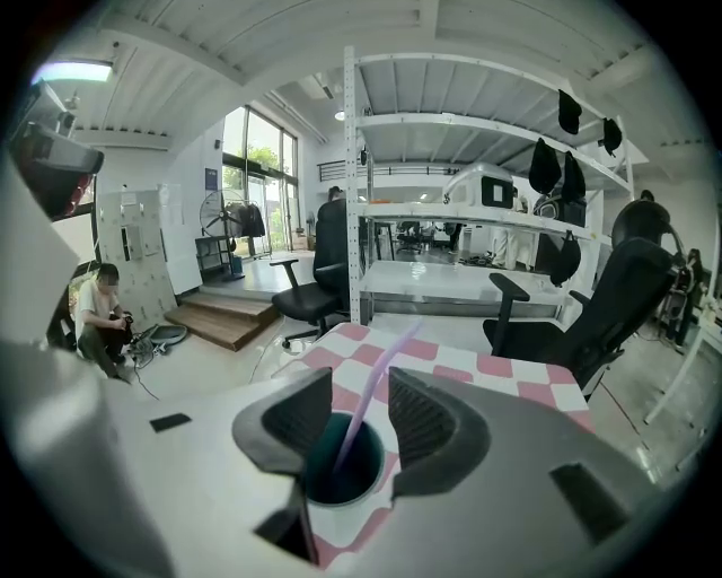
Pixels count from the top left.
the point at (x=395, y=265) depth from viewpoint (millimetres): 1190
nearest pick (the point at (x=406, y=292), the point at (x=325, y=357)): point at (x=325, y=357)
real distance the point at (x=395, y=265) to the point at (x=508, y=212) (millimetres): 754
viewer distance to the point at (x=508, y=212) (millimetres): 577
depth reading for the point at (x=491, y=306) (millimetres): 1308
the point at (x=296, y=228) distance from lens (millimetres): 5493
the point at (x=436, y=276) depth estimate (millimetres): 937
